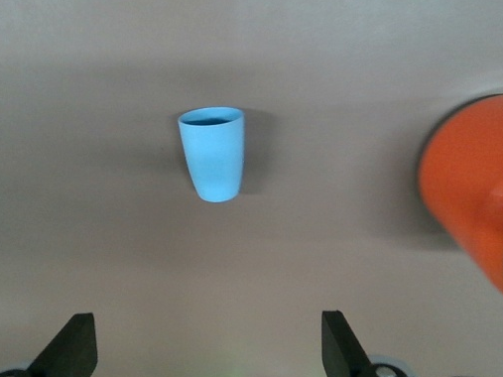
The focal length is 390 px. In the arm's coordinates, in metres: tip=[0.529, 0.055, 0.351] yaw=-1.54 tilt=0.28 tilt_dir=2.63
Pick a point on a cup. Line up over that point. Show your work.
Cup: at (213, 152)
Spot straight below the gripper: (264, 128)
Offset right in the picture ≈ -0.053 m
Offset up in the picture ≈ -0.013 m
Picture right, in the arm's axes = (cos(yaw), sin(yaw)) = (cos(-1.54), sin(-1.54)) = (0.031, -1.000)
Picture up, in the arm's axes = (-sin(yaw), cos(yaw)) = (1.000, 0.031)
Move = offset right * picture right + offset up * picture up = -0.053 * (0.031, -1.000) + (-0.013) * (1.000, 0.031) = (-0.015, 0.053) m
Target = tip + move = (0.529, 0.055) + (-0.015, 0.053) = (0.514, 0.108) m
Distance to move = sqrt((-0.015)^2 + 0.053^2) = 0.055 m
Lined up already (within 0.02 m)? 0.055 >= 0.02, so no
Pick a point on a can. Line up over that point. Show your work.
Can: at (474, 187)
Spot straight below the gripper: (264, 128)
Offset right in the picture ≈ 0.205 m
Offset up in the picture ≈ -0.020 m
Picture right, in the arm's axes = (cos(yaw), sin(yaw)) = (cos(-1.54), sin(-1.54)) = (0.031, -1.000)
Picture up, in the arm's axes = (-sin(yaw), cos(yaw)) = (1.000, 0.031)
Move = offset right * picture right + offset up * picture up = 0.205 * (0.031, -1.000) + (-0.020) * (1.000, 0.031) = (-0.014, -0.206) m
Target = tip + move = (0.529, 0.055) + (-0.014, -0.206) = (0.515, -0.151) m
Distance to move = sqrt((-0.014)^2 + (-0.206)^2) = 0.206 m
Lined up already (within 0.02 m)? 0.206 >= 0.02, so no
